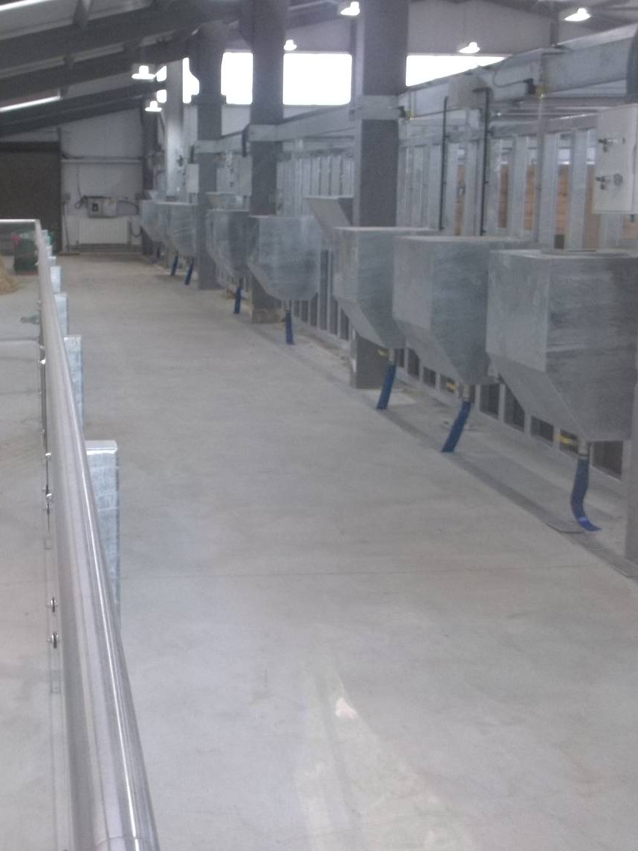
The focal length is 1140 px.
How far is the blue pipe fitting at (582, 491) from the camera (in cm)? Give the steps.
Edge pixels: (580, 453), (589, 532)
Real size ≈ 35.7 cm
Apparent size = √((589 - 580)² + (532 - 453)²) = 80 px
Distance = focal length · real size / apparent size = 1140 · 35.7 / 80 = 508.7 cm
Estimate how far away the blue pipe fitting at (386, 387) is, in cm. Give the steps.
Edge pixels: (392, 363), (380, 410)
Real size ≈ 33.3 cm
Apparent size = √((392 - 380)² + (410 - 363)²) = 49 px
Distance = focal length · real size / apparent size = 1140 · 33.3 / 49 = 774.7 cm
